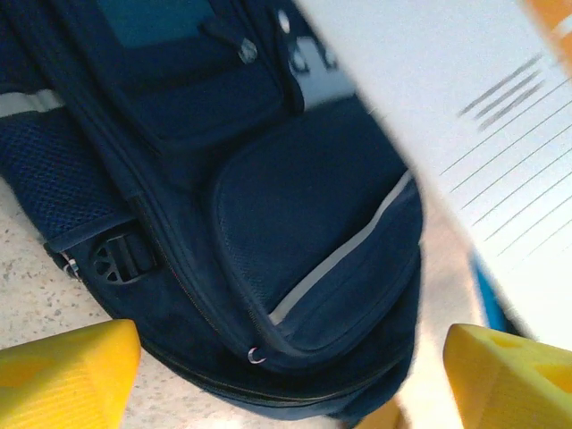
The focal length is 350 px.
The depth of point column 374, row 127 exceeds that of the backpack seen at column 295, row 197 by 9 cm.
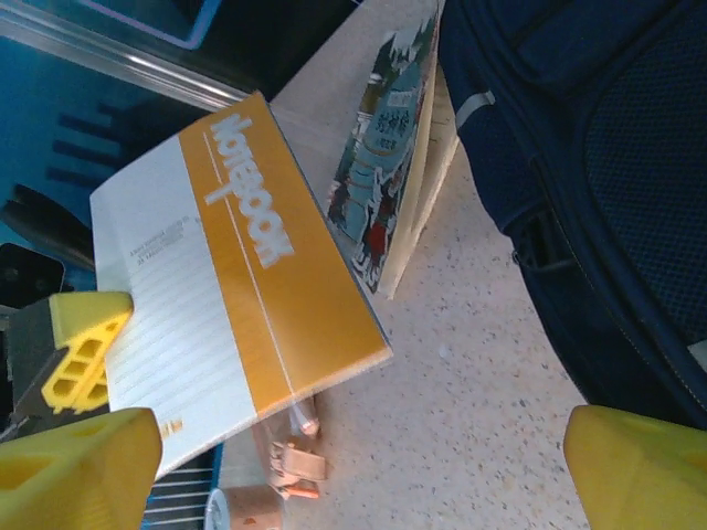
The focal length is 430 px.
The depth of point column 399, row 129 exceeds that of the notebook seen at column 231, row 276 by 17 cm.
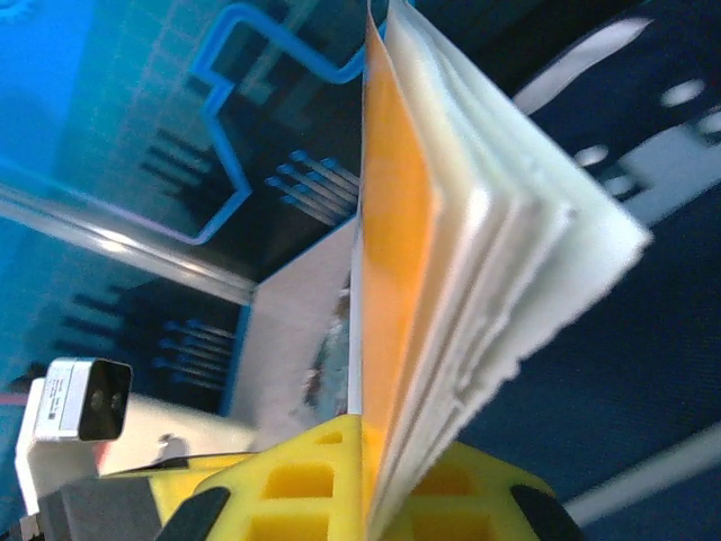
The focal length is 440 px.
The depth of point column 190, row 224 exceeds that of the book seen at column 451, row 224 by 75 cm.
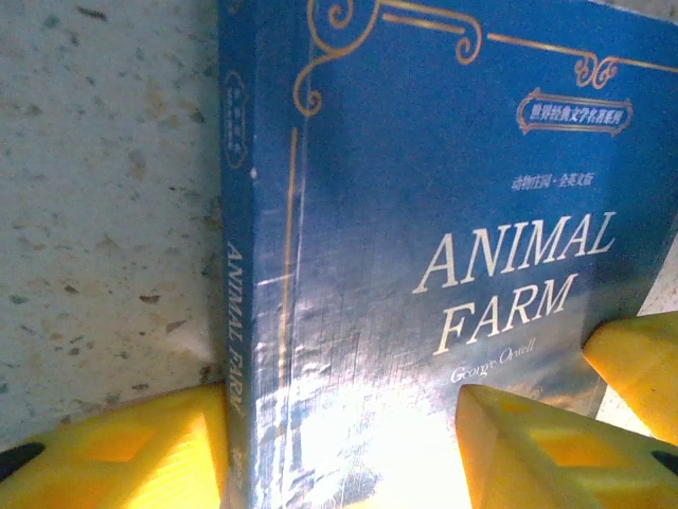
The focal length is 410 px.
The depth of point column 647, row 268 exceeds that of point column 191, row 295 by 7 cm.
